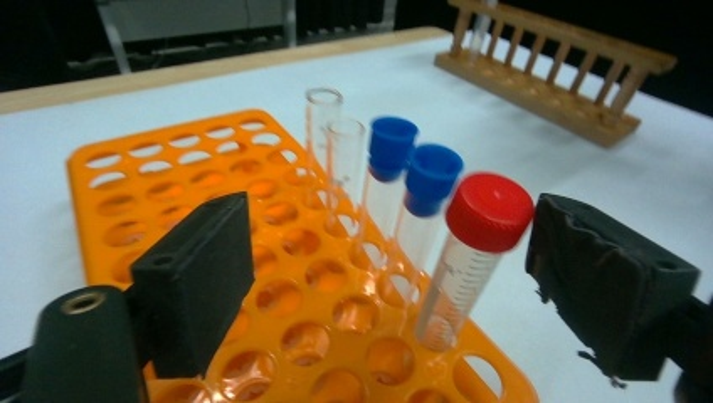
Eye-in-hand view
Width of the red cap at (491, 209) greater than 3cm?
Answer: No.
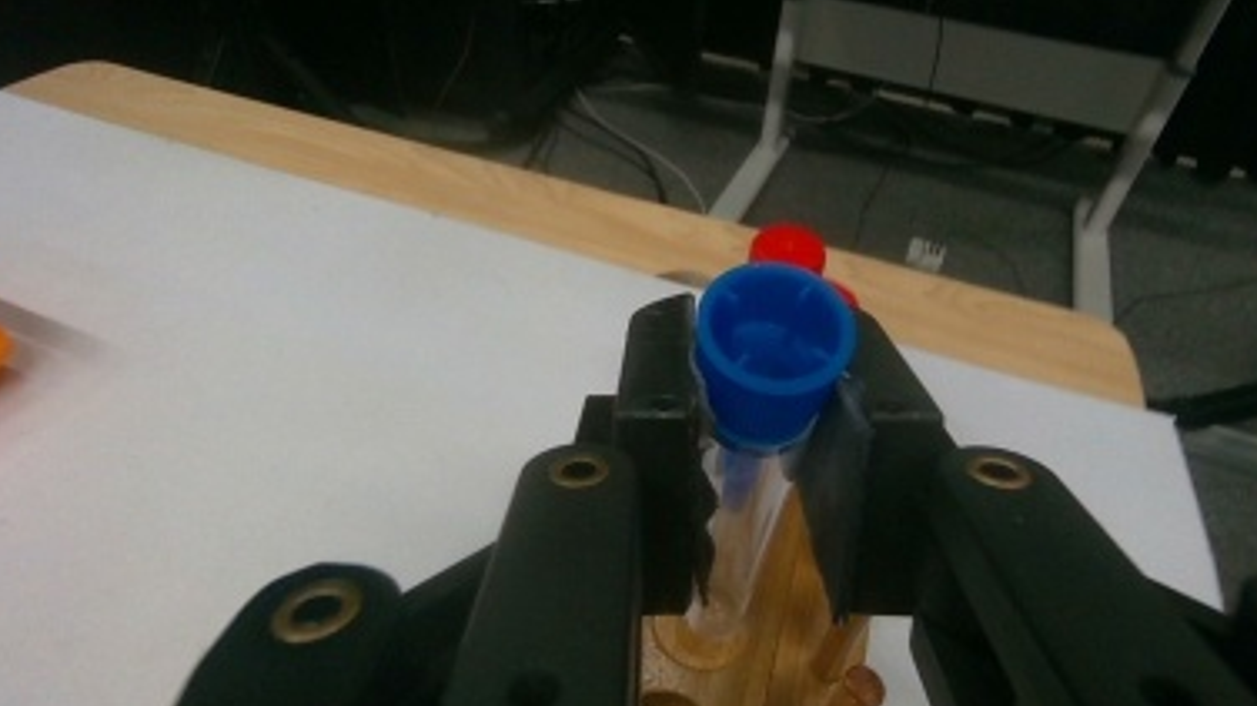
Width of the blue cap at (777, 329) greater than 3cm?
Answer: No.
